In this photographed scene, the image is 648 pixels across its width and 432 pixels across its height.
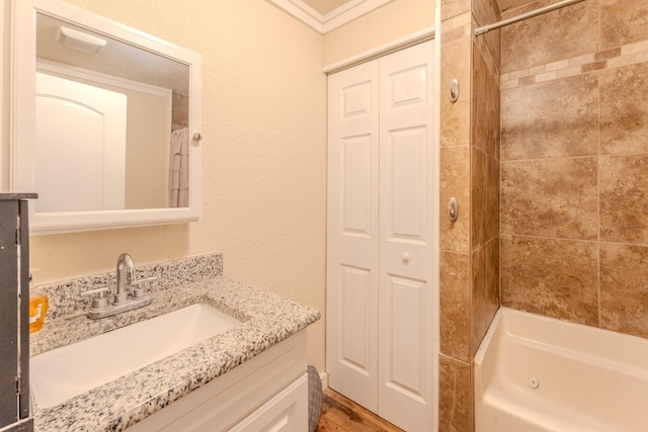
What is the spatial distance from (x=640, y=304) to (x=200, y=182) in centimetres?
213

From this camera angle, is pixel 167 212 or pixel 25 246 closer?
pixel 25 246

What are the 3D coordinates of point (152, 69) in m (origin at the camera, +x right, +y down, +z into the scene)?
(-0.60, -0.52, 1.03)

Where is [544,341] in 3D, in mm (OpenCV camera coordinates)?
(1237, 705, 1648)

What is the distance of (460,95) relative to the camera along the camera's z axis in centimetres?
127

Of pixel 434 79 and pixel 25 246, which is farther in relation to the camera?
pixel 434 79

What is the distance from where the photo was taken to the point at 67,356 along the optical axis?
0.75 metres

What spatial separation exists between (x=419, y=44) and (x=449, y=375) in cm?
160

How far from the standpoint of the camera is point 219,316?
992mm

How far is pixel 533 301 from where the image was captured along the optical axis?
1.74m

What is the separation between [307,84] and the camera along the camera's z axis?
1.74m

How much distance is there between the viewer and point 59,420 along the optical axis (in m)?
0.46

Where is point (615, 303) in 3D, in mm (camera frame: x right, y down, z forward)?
(1484, 444, 1495)

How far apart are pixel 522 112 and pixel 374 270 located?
1.28 metres

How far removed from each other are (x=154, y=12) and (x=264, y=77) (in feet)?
1.71

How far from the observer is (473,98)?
4.14 feet

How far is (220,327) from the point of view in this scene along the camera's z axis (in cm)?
97

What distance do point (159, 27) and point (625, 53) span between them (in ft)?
6.98

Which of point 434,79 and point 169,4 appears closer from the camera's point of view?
point 169,4

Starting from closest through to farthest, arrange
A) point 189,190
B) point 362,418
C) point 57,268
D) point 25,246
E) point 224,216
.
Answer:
point 25,246 → point 57,268 → point 189,190 → point 224,216 → point 362,418

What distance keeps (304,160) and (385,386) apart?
137cm

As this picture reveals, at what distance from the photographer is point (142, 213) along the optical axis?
988mm

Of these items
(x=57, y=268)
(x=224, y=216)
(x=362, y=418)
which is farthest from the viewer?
(x=362, y=418)
